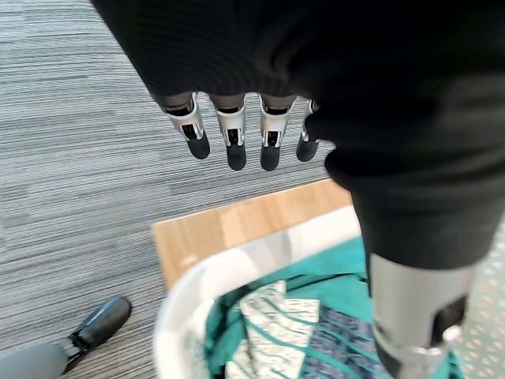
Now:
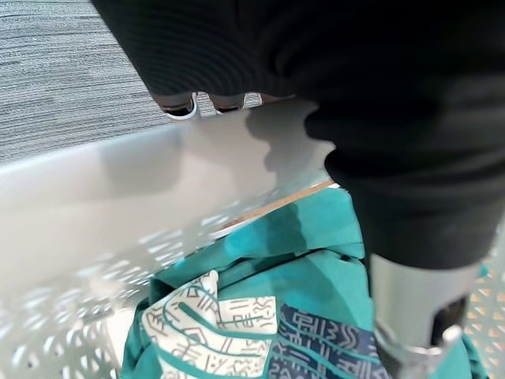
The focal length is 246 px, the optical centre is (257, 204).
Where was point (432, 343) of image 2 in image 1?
on the gripper
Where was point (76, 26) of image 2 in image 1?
hidden
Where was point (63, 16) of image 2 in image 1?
hidden
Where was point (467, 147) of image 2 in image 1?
on the gripper
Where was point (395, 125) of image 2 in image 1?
on the gripper
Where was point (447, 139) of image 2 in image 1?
on the gripper
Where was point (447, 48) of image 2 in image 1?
on the gripper
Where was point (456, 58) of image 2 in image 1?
on the gripper
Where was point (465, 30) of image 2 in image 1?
on the gripper
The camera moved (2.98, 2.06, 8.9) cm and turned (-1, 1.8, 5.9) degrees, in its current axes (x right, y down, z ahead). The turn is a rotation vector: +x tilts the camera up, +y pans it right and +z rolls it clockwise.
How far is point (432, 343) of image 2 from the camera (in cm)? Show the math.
Match in image 1: it moves with the camera, so can't triangulate
Depth ≈ 6.2 cm
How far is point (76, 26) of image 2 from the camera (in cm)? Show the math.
Match in image 1: hidden, so can't triangulate
Depth ≈ 55.8 cm
